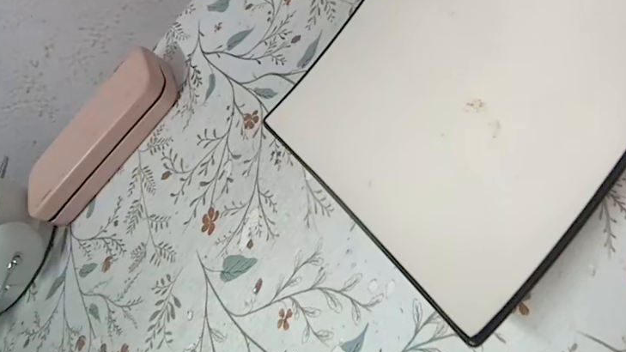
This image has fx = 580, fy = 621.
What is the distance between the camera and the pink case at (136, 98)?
Relative to the camera, the pink case at (136, 98) sits at a depth of 49.5 cm.
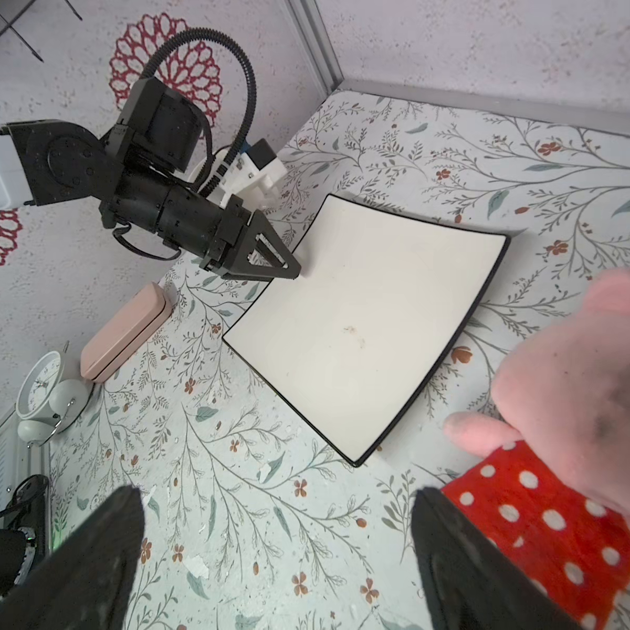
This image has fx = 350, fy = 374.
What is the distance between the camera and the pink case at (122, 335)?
Relative to the camera, the pink case at (122, 335) sits at a depth of 52.6 cm.
